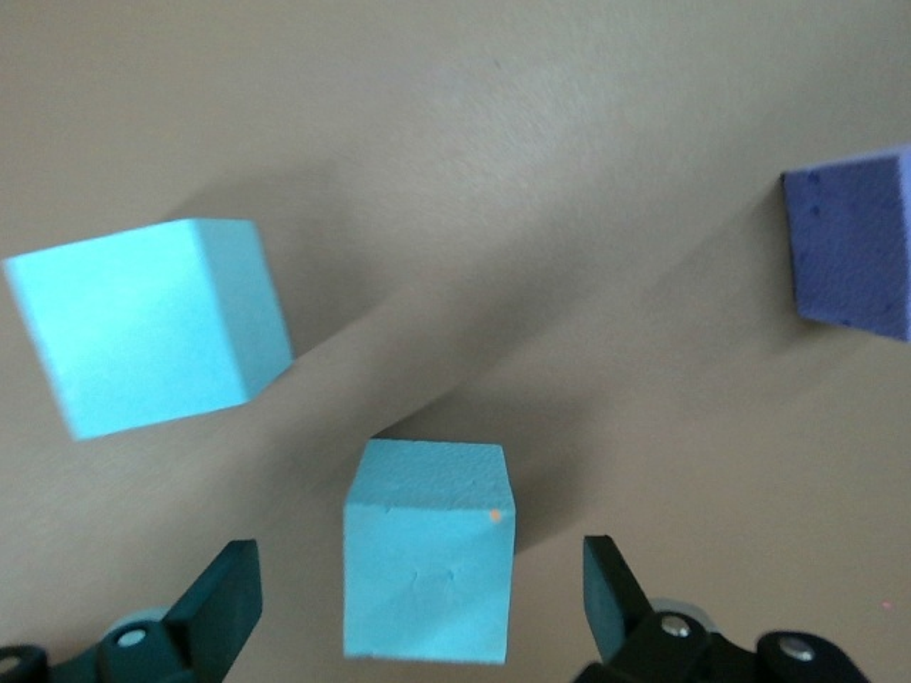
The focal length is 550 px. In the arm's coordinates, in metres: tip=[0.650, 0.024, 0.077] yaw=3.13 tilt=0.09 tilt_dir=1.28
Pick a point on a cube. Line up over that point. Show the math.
Cube: at (849, 205)
Going straight down, the gripper lands at: (430, 488)
Offset right in the image ≈ 0.146 m
Offset up in the image ≈ 0.100 m
Image right, in the arm's axes = (cos(yaw), sin(yaw)) = (cos(3.13), sin(3.13)) = (-1.000, 0.012)
Image up, in the arm's axes = (-sin(yaw), cos(yaw)) = (-0.012, -1.000)
Move = offset right × image right + offset up × image up = 0.146 × (-1.000, 0.012) + 0.100 × (-0.012, -1.000) = (-0.147, -0.098) m
New position = tip + move = (0.650, 0.024) + (-0.147, -0.098) = (0.503, -0.074) m
Length of the move = √((-0.147)² + (-0.098)²) = 0.177 m
Lined up to begin with (within 0.02 m)? 0.177 ≥ 0.02, so no
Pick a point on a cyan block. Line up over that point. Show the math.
Cyan block: at (157, 323)
Going straight down, the gripper lands at: (430, 488)
Offset right in the image ≈ -0.085 m
Offset up in the image ≈ 0.064 m
Image right, in the arm's axes = (cos(yaw), sin(yaw)) = (cos(3.13), sin(3.13)) = (-1.000, 0.012)
Image up, in the arm's axes = (-sin(yaw), cos(yaw)) = (-0.012, -1.000)
Move = offset right × image right + offset up × image up = -0.085 × (-1.000, 0.012) + 0.064 × (-0.012, -1.000) = (0.084, -0.065) m
New position = tip + move = (0.650, 0.024) + (0.084, -0.065) = (0.734, -0.041) m
Length of the move = √(0.084² + (-0.065)²) = 0.106 m
Lined up to begin with (within 0.02 m)? 0.106 ≥ 0.02, so no
